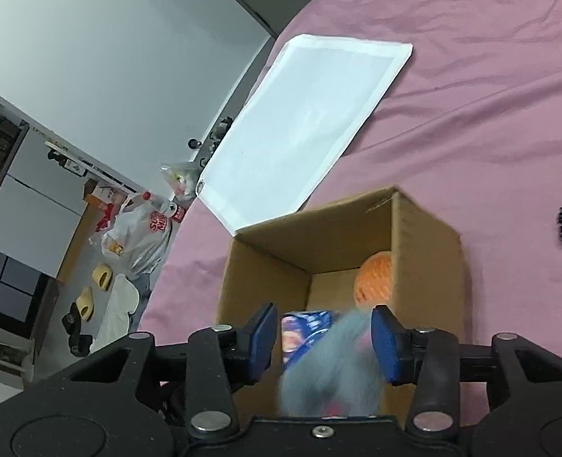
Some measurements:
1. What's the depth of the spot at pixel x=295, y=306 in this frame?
33.4 centimeters.
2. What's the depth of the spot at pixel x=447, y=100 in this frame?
32.6 centimeters.
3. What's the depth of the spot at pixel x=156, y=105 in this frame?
140.2 centimeters.
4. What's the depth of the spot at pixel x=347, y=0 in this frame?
52.7 centimeters.
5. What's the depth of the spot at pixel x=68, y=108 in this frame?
118.2 centimeters.
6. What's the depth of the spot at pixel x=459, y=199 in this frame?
27.6 centimeters.
